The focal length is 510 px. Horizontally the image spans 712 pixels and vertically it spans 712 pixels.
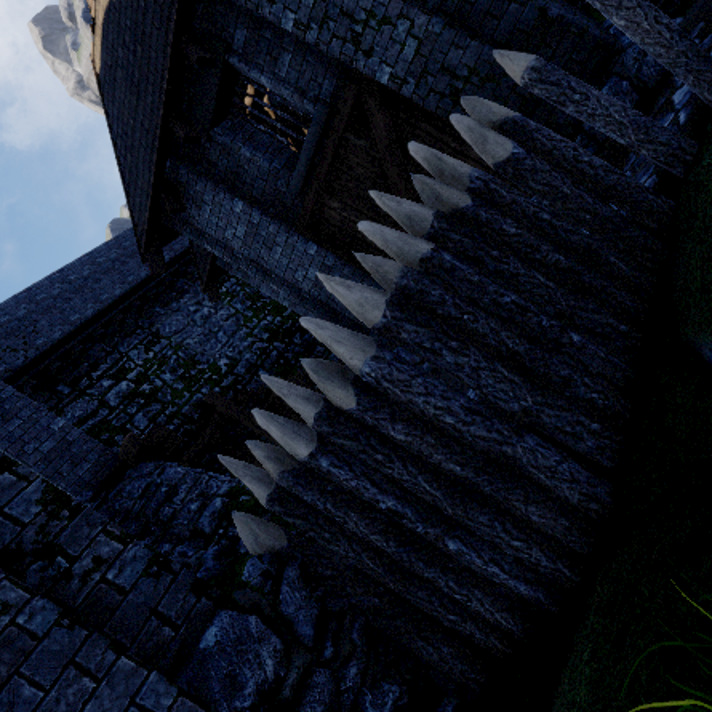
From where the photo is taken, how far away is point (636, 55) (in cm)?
543

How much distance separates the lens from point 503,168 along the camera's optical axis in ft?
11.8

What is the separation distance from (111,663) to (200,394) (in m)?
16.8

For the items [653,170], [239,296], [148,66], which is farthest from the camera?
[239,296]

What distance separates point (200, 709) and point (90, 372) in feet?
56.8

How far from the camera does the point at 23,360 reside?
16.6 meters

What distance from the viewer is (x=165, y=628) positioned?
314cm

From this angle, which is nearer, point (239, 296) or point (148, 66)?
point (148, 66)

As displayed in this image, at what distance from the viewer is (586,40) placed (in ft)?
18.8

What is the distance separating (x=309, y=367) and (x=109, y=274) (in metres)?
19.9

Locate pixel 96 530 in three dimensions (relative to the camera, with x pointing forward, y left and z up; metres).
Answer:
(3.32, 1.65, -1.09)

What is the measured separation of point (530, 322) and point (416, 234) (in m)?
0.91

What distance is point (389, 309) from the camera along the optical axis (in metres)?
2.97

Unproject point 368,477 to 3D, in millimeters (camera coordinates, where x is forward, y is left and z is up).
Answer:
(3330, -80, -760)

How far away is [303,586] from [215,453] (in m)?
14.9

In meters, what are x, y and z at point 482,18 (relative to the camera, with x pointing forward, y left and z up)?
(5.94, -1.54, 4.11)

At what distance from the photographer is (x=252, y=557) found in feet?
11.8

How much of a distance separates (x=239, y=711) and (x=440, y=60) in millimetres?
6740

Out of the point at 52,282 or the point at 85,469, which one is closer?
the point at 85,469

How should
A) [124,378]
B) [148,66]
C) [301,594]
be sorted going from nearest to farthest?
[301,594] < [148,66] < [124,378]

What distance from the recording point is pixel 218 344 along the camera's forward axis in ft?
68.1

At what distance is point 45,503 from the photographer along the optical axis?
3.29 meters

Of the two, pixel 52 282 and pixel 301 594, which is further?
pixel 52 282
